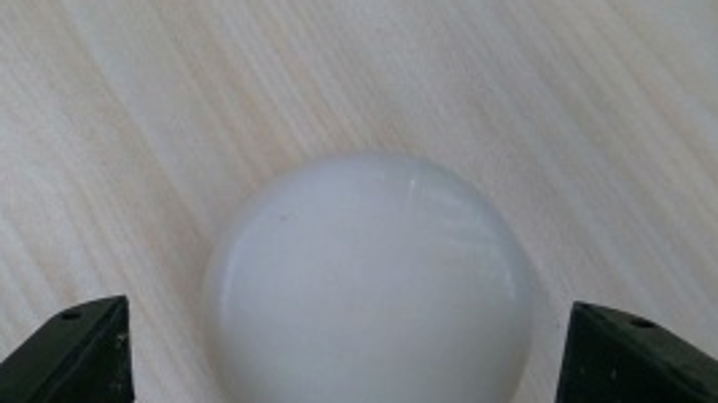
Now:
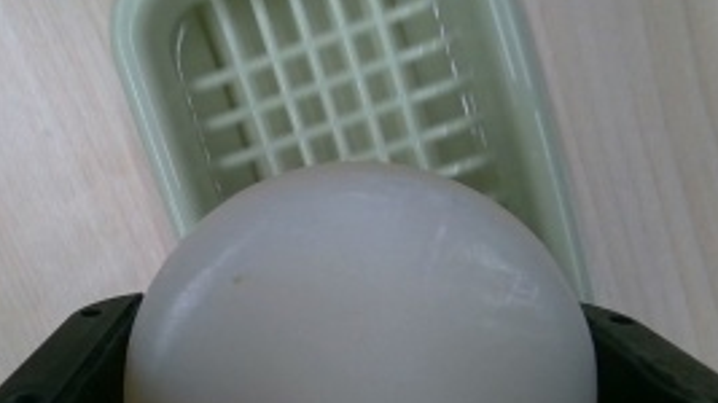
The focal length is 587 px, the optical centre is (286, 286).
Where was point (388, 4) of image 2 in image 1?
out of view
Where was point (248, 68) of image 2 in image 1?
out of view
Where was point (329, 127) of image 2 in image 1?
out of view
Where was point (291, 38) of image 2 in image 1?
out of view
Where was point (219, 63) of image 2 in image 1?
out of view
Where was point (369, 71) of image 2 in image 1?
out of view
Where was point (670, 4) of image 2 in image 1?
out of view
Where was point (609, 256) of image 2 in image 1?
out of view
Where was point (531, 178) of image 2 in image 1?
out of view
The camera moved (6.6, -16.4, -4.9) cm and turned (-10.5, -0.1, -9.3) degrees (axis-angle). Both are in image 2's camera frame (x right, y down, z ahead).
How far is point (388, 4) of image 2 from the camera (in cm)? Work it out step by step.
Match in image 1: out of view, so can't triangulate
Estimated depth ≈ 14.3 cm
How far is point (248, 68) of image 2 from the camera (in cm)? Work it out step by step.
Match in image 1: out of view, so can't triangulate
Estimated depth ≈ 14.3 cm
